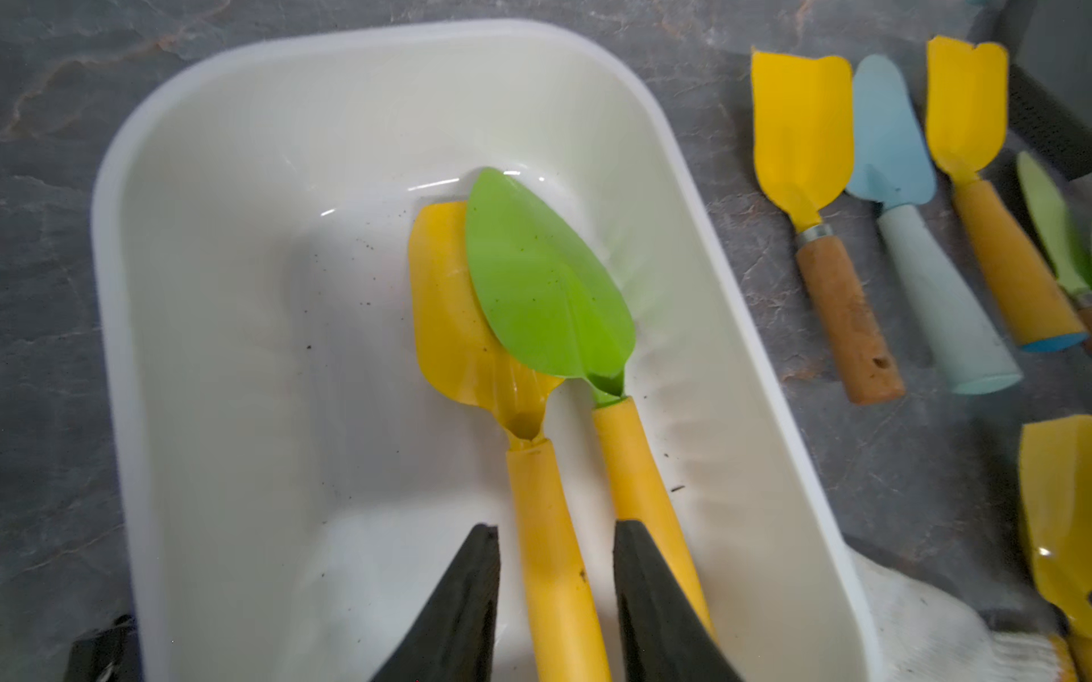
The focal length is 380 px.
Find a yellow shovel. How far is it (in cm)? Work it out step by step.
Pixel: (802, 88)
Edges: (792, 56), (850, 400)
Size in the image = sqrt((850 - 792)^2 + (400 - 56)^2) = 349 px
Real size: about 18.3 cm
Distance from the camera = focal length * real size / size in the image = 380 * 18.3 / 349 = 19.9 cm
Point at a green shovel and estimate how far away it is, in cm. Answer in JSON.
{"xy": [551, 302], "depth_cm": 14.7}
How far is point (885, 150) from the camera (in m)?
0.239
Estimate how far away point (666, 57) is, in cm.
23.2
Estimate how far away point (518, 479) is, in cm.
13.5
